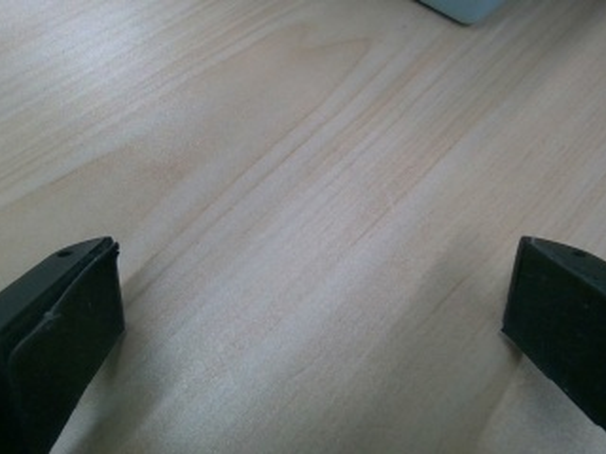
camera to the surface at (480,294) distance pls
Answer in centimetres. 10.9
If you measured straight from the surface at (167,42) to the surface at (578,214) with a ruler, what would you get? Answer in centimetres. 14.1
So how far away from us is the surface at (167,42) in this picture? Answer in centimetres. 14.1
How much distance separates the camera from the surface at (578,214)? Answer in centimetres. 12.0
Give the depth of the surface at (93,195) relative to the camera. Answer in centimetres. 11.4
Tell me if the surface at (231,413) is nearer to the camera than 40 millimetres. No
